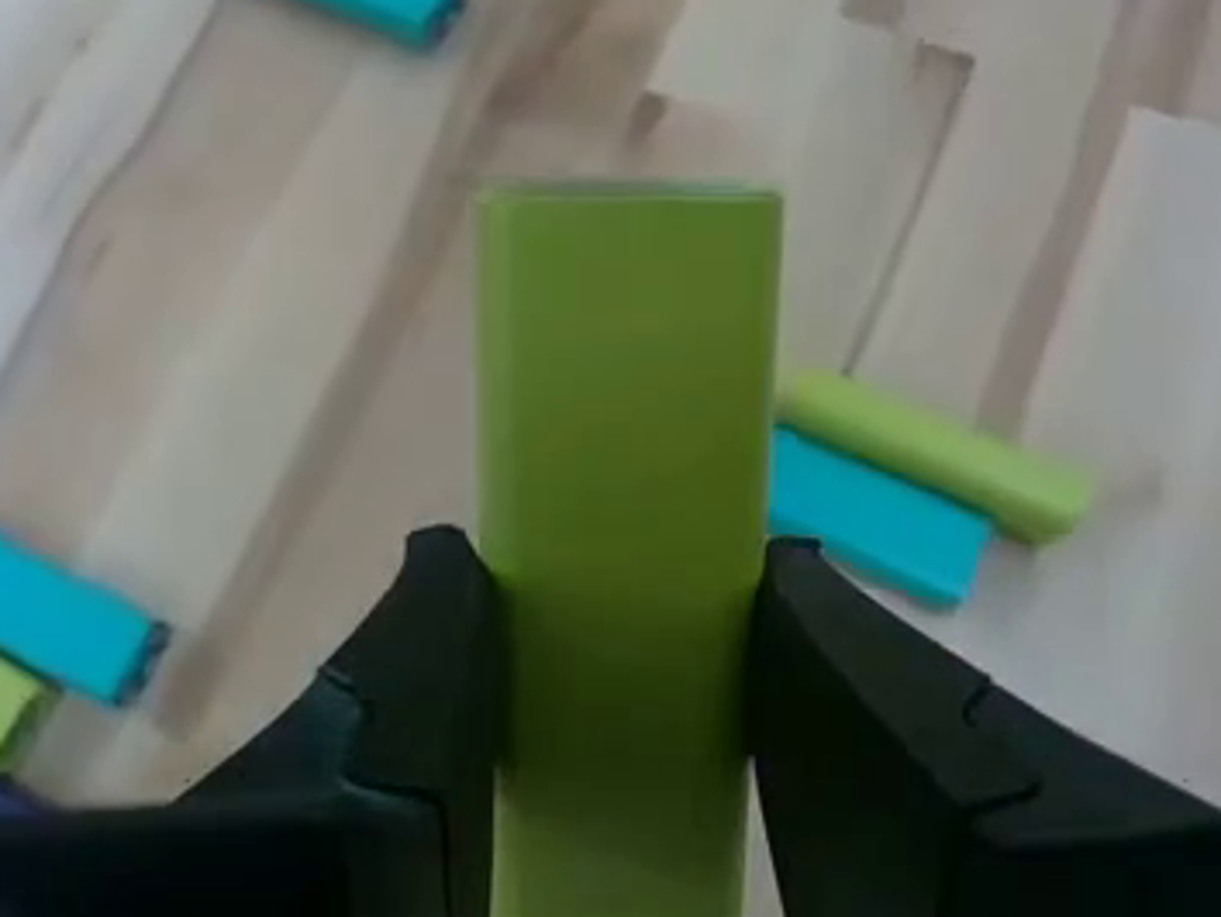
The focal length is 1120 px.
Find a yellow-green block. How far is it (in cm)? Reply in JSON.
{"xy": [622, 418], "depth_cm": 9.0}
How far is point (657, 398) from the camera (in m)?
0.090
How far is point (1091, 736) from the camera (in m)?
0.263
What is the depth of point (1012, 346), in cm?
29.6
